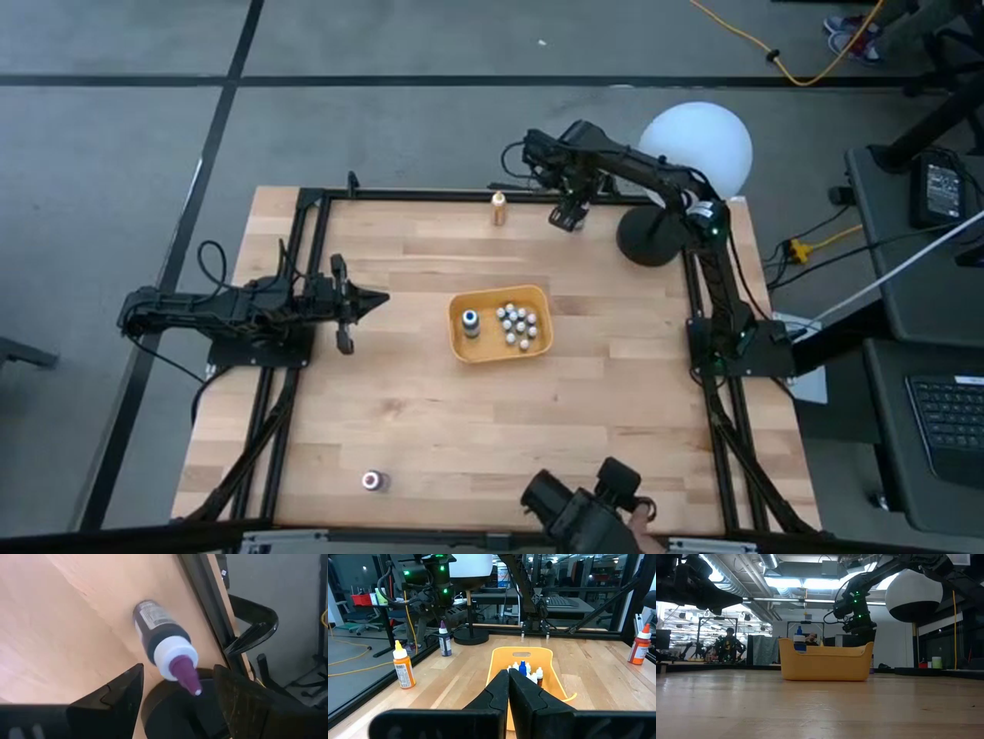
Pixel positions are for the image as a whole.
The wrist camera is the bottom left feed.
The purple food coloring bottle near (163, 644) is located 2.3 cm from the end effector's fingertips.
